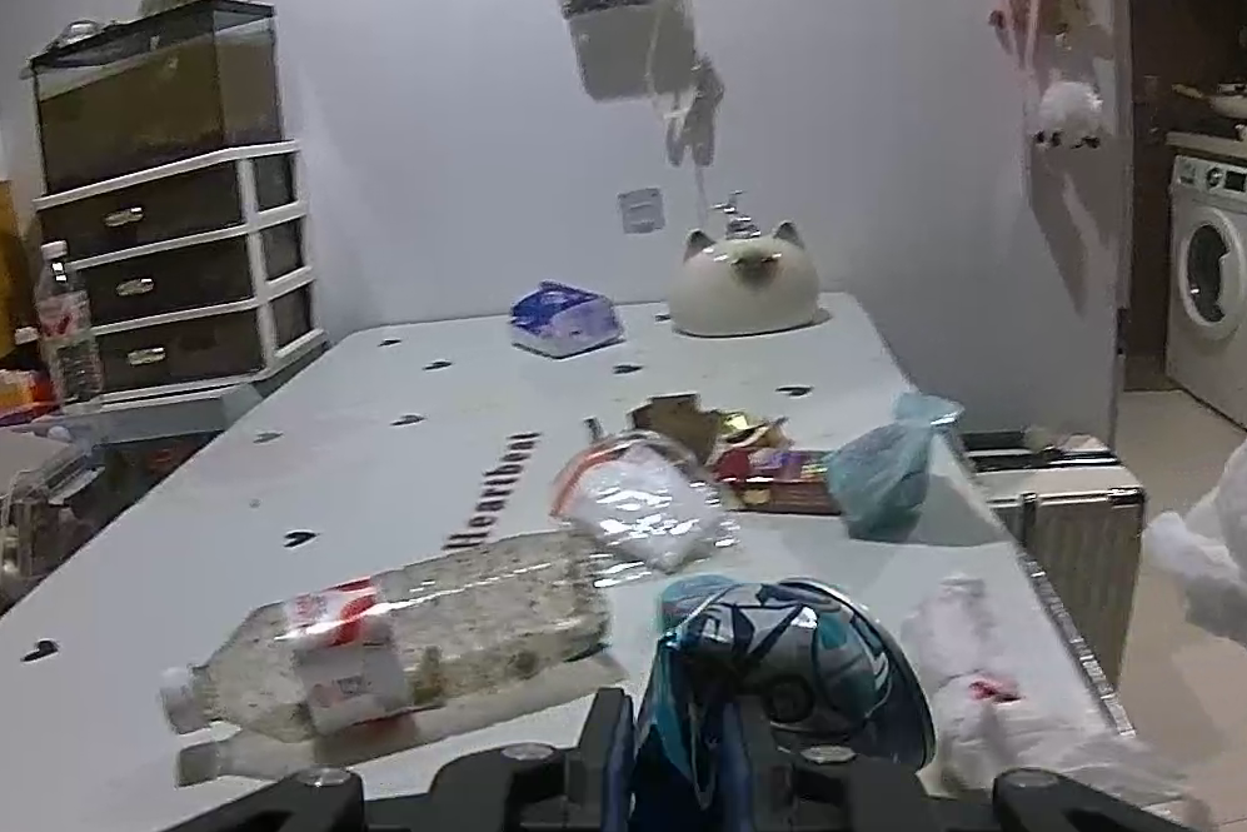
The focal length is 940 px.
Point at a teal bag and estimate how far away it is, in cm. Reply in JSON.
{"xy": [888, 466], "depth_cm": 56.9}
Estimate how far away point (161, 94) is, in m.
0.966
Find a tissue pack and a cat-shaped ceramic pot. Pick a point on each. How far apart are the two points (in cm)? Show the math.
Tissue pack: at (565, 318), depth ≈ 104.1 cm
Cat-shaped ceramic pot: at (744, 290), depth ≈ 104.4 cm
Difference across the image ≈ 20.5 cm
Depth difference = 104.4 - 104.1 = 0.3 cm
Straight-line distance = √(difference across the image² + depth difference²) = √(20.5² + 0.3²) = 20.5 cm
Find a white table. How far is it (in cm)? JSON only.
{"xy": [382, 459], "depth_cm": 79.9}
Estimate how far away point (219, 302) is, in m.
1.058
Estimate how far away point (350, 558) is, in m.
0.620
